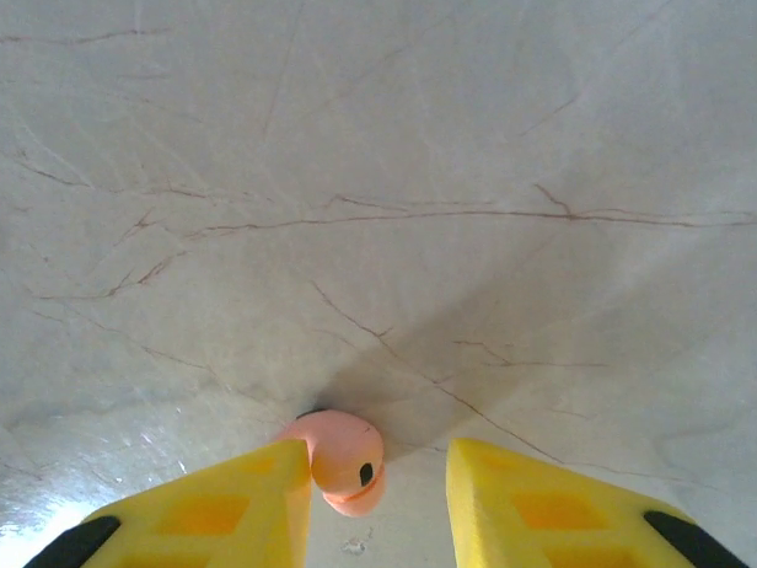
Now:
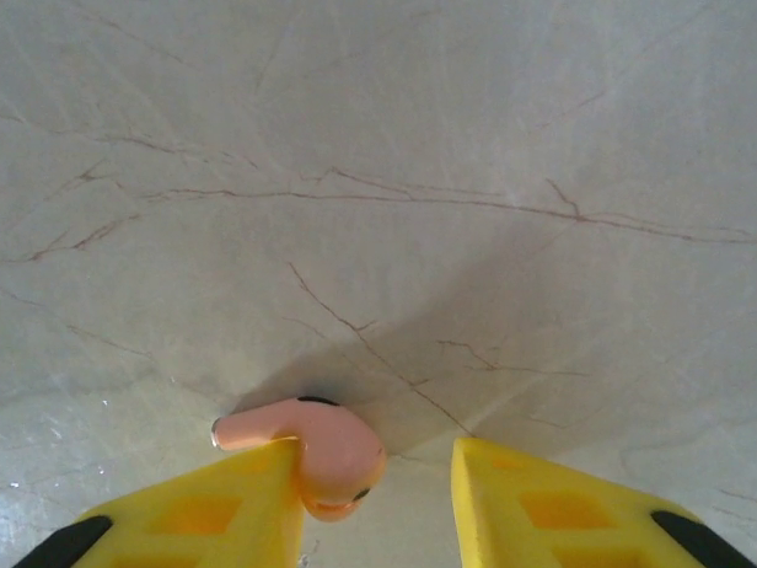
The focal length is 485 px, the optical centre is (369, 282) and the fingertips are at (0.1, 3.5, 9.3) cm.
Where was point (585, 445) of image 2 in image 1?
[615, 434]
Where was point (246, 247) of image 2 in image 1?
[273, 271]
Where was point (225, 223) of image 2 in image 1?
[254, 251]
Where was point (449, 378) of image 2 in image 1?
[470, 375]
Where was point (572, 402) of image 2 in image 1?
[593, 393]
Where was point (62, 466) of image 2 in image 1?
[152, 464]
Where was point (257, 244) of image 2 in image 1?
[282, 267]
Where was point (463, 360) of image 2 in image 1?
[480, 358]
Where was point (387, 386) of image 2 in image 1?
[413, 385]
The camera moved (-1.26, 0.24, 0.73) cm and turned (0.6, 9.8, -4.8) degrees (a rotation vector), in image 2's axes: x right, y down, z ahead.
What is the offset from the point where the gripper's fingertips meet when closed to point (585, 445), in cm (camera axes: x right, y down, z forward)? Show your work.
In image 1: (615, 434)
Lens distortion: small
Without the rotation = (615, 434) rotated by (-0.6, -9.8, 4.8) degrees = (506, 445)
Parallax in x = 506 - 585 = -79 px
Pixels from centre = 506 - 369 = 137 px
Depth = (focal length * move right - pixels from centre * move ahead) / parallax = (485 * (-1.26) - 137 * 0.73) / (-79) = (-611.1 - 100.01) / (-79) = -711.11 / (-79) = 9.0 cm
Right of the camera = (x - centre x) * depth / focal length = (585 - 369) * 9.0 / 485 = 4.0 cm
Down from the camera = (y - centre y) * depth / focal length = (445 - 282) * 9.0 / 485 = 3.0 cm
From the fingertips = (right, down, depth) - fingertips = (4.0, 3.0, 9.0) - (0.1, 3.5, 9.3) = (3.9, -0.5, -0.3) cm
Between the fingers? maybe
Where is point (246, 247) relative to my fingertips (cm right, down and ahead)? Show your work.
In image 1: (273, 271)
Lens distortion: small
Without the rotation = (273, 271) rotated by (-0.6, -9.8, 4.8) degrees = (184, 264)
Parallax in x = 184 - 246 = -62 px
Pixels from centre = 184 - 369 = -185 px
Depth = (focal length * move right - pixels from centre * move ahead) / parallax = (485 * (-1.26) - (-185) * 0.73) / (-62) = (-611.1 - (-135.05)) / (-62) = -476.05 / (-62) = 7.7 cm
Right of the camera = (x - centre x) * depth / focal length = (246 - 369) * 7.7 / 485 = -2.0 cm
Down from the camera = (y - centre y) * depth / focal length = (247 - 282) * 7.7 / 485 = -0.6 cm
From the fingertips = (right, down, depth) - fingertips = (-2.0, -0.6, 7.7) - (0.1, 3.5, 9.3) = (-2.1, -4.1, -1.6) cm
Between the fingers? no
